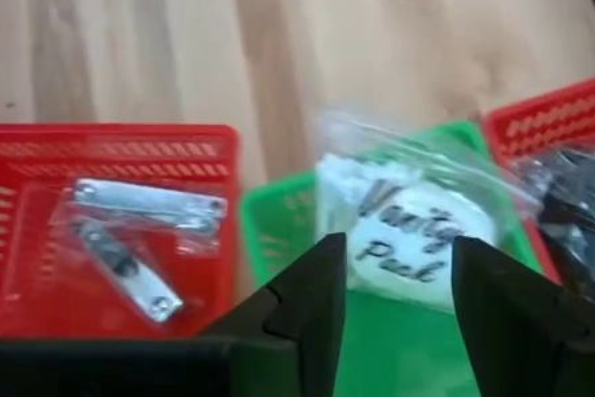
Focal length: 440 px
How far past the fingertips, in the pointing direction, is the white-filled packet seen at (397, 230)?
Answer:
0.065 meters more.
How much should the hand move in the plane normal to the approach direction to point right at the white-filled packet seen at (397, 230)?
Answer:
It's 0.005 meters right and 0.028 meters down.
